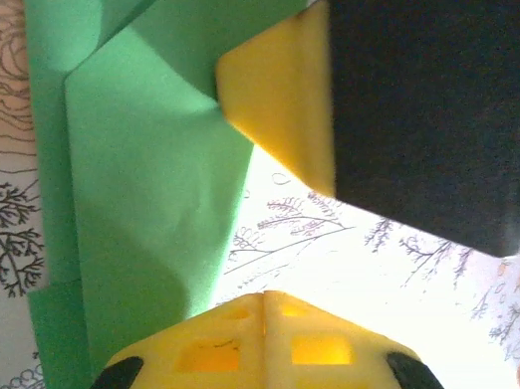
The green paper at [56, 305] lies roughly 4.7 cm from the fingertips.
